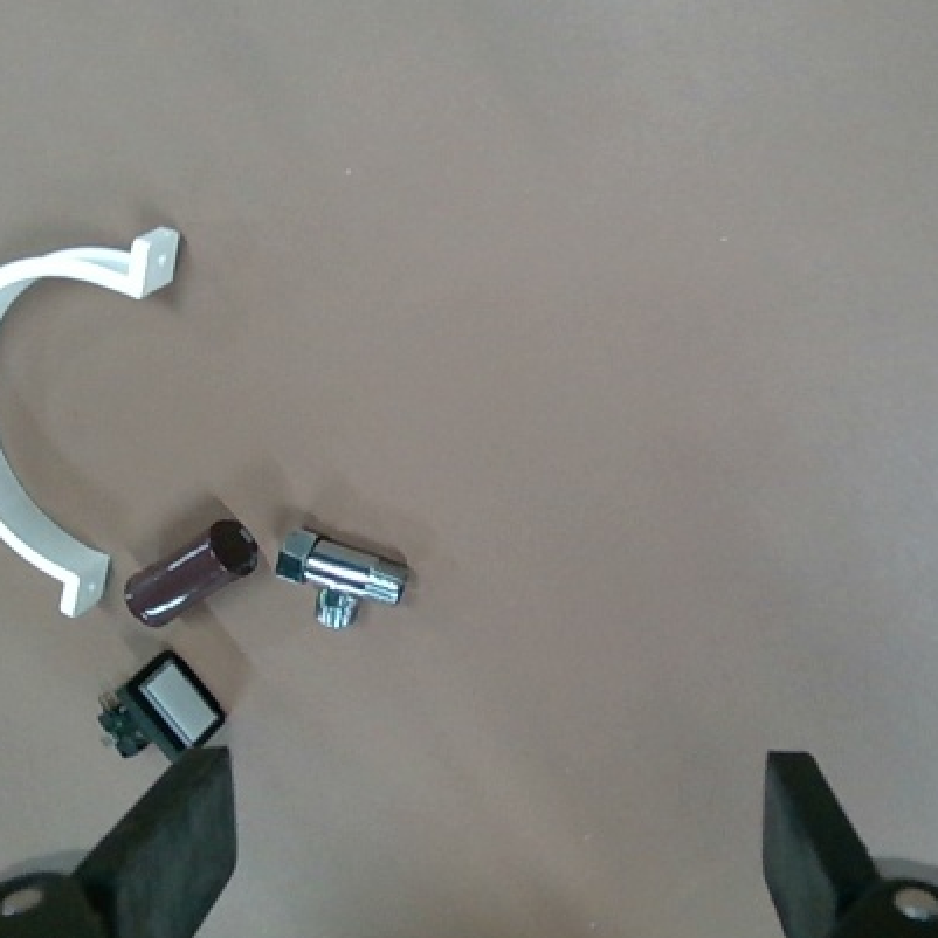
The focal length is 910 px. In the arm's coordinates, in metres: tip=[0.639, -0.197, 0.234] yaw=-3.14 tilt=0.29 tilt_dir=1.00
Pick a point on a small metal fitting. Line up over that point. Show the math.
Small metal fitting: pixel (347, 576)
Going straight down, the gripper lands at: (617, 425)
Offset right in the picture ~ -0.123 m
Offset up in the picture ~ -0.072 m
Picture right, in the arm's axes = (cos(yaw), sin(yaw)) = (cos(-3.14), sin(-3.14)) = (-1.000, -0.002)
Picture up, in the arm's axes = (-sin(yaw), cos(yaw)) = (0.002, -1.000)
Move = offset right * picture right + offset up * picture up = -0.123 * (-1.000, -0.002) + (-0.072) * (0.002, -1.000) = (0.123, 0.072) m
Goal = tip + move = (0.639, -0.197) + (0.123, 0.072) = (0.762, -0.125) m
Distance to move = sqrt(0.123**2 + 0.072**2) = 0.143 m
Lined up before moving (within 0.02 m)? 0.143 >= 0.02, so no
